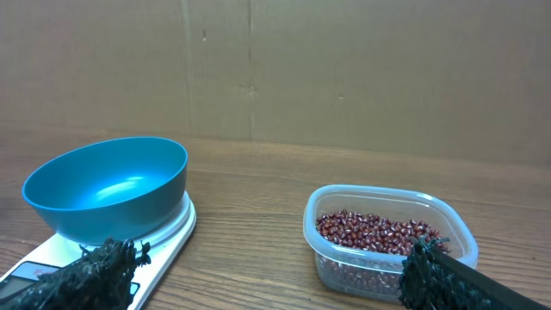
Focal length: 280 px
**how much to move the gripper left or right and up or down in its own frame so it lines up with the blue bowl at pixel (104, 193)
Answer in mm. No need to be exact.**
left by 230 / down by 134

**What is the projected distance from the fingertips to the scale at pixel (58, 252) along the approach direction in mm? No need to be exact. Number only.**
160

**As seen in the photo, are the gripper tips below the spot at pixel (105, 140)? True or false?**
true

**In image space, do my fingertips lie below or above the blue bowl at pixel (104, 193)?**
below

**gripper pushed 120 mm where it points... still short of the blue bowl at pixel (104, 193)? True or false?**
true

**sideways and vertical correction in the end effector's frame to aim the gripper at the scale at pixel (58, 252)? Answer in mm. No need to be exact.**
left by 240 / down by 156

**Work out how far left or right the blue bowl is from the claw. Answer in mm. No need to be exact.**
left by 230

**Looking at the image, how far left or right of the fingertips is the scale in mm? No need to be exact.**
left by 240

